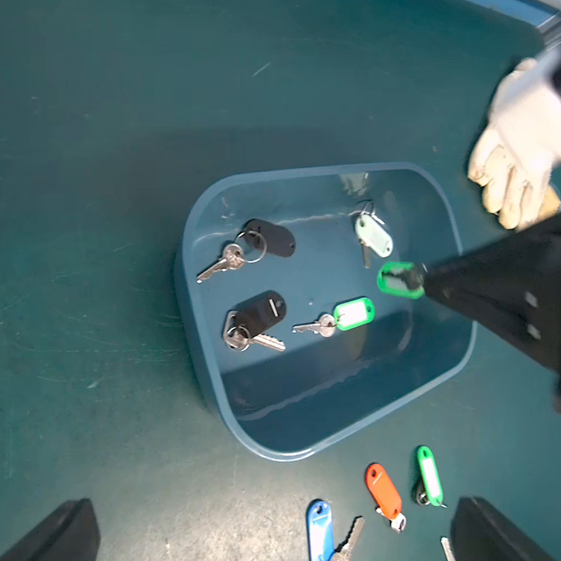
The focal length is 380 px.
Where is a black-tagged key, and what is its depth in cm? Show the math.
Position in the image: (261, 311)
Edge pixels: (238, 326), (283, 299)
Apparent size = √((283 - 238)² + (326 - 299)²) = 52 px
Actual size ≈ 4.1 cm
Distance from the camera = focal length × actual size / apparent size = 380 × 4.1 / 52 = 30.0 cm
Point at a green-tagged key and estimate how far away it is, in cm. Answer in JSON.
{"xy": [430, 489], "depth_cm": 34.8}
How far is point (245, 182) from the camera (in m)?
0.237
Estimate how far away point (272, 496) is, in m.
0.281
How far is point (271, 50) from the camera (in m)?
0.334
